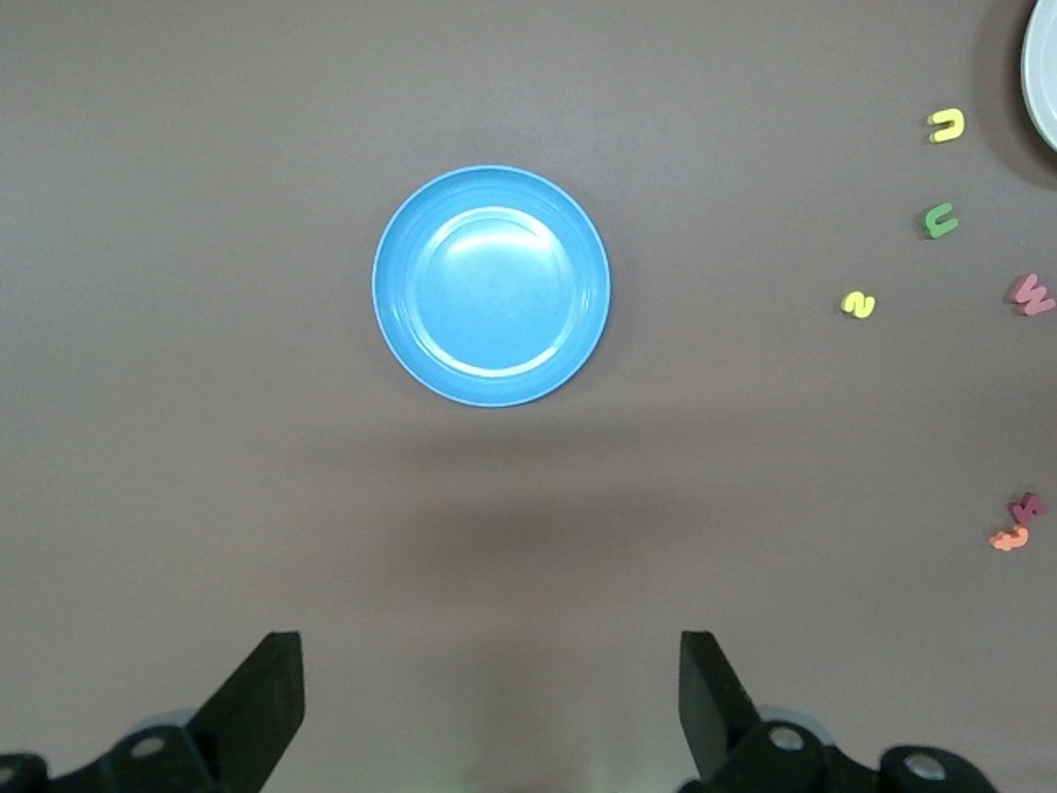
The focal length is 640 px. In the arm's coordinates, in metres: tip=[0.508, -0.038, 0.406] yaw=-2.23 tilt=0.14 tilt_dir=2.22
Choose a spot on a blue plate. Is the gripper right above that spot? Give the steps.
Blue plate: pixel (491, 283)
Going straight down, the gripper lands at: (538, 373)
Gap right in the image ≈ -0.039 m
Gap up in the image ≈ 0.076 m
Image right, in the arm's axes = (cos(yaw), sin(yaw)) = (cos(-2.23), sin(-2.23)) = (-0.612, -0.790)
Image up, in the arm's axes = (-sin(yaw), cos(yaw)) = (0.790, -0.612)
Move = gap right × image right + gap up × image up = -0.039 × (-0.612, -0.790) + 0.076 × (0.790, -0.612) = (0.084, -0.016) m
Goal = tip + move = (0.508, -0.038) + (0.084, -0.016) = (0.592, -0.054) m
Distance to move = √(0.084² + (-0.016)²) = 0.086 m
Lined up (within 0.02 m)? 0.086 ≥ 0.02, so no
